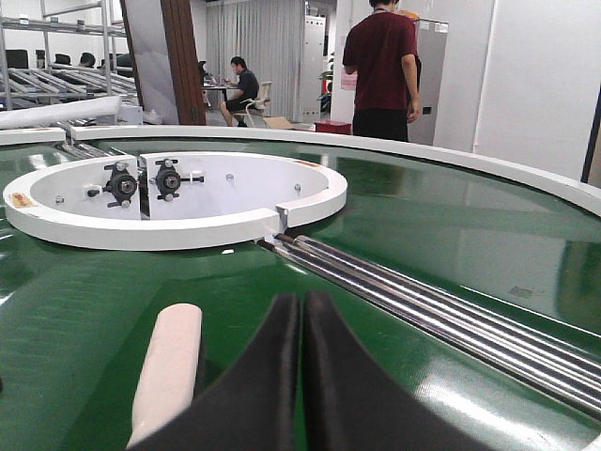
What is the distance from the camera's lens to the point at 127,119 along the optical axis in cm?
199.0

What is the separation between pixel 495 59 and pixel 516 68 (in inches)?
6.69

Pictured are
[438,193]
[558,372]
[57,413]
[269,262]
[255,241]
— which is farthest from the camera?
[438,193]

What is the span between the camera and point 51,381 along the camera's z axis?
0.390 m

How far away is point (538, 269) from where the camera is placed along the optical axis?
657mm

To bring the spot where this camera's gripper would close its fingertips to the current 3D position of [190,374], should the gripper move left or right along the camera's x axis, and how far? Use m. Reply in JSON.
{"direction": "left", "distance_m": 0.076}

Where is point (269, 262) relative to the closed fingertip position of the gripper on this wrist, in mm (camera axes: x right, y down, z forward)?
(-42, 44, 523)

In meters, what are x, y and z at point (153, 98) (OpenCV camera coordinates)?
(-0.707, -0.535, 2.257)

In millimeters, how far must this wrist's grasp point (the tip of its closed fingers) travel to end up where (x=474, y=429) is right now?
305

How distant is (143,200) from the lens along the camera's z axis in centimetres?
112.9

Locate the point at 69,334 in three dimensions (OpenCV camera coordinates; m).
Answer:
(-0.224, 0.123, 0.456)

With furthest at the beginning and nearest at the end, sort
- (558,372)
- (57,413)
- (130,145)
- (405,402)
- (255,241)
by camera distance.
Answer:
(130,145) → (255,241) → (558,372) → (57,413) → (405,402)

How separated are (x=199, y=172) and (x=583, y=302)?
34.69 inches

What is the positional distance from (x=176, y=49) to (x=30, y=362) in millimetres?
1802

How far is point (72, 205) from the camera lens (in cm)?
96.9

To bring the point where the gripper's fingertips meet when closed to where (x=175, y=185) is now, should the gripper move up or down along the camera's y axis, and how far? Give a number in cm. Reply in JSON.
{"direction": "up", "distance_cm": 8.8}

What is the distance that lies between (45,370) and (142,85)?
2.143 meters

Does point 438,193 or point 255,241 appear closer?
point 255,241

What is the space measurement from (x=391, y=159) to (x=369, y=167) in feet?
0.550

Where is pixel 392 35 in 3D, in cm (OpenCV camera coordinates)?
(56.2, -106.6, 287.5)

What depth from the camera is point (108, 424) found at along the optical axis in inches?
13.69

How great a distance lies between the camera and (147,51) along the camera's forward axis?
7.115 ft

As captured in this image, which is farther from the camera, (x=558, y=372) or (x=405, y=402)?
(x=558, y=372)

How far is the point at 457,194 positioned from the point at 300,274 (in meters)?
0.581

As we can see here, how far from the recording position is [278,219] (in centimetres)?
72.8

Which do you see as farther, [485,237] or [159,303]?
[485,237]

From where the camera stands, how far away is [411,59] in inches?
112.73
